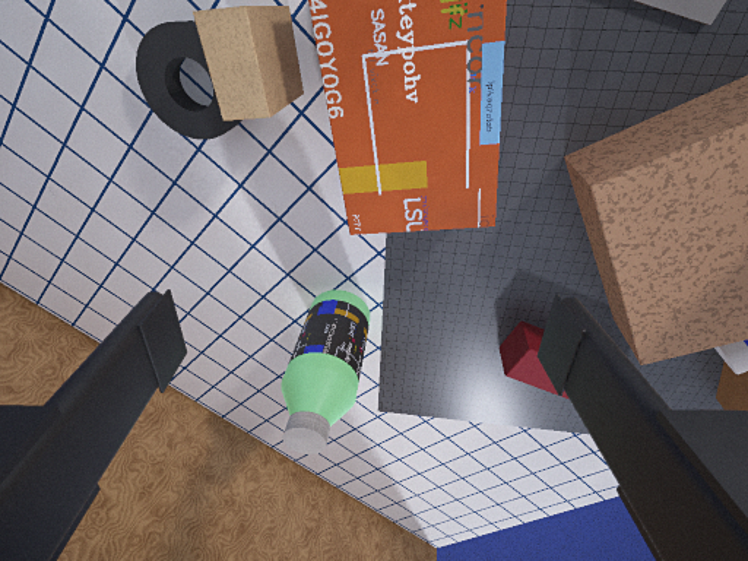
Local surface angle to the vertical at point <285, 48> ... 0 deg
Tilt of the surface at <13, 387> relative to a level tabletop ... 90 deg
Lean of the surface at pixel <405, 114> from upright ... 90 deg
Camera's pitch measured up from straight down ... 35 deg
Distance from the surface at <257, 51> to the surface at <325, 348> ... 0.195 metres
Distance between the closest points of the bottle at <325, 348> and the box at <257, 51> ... 0.164 metres
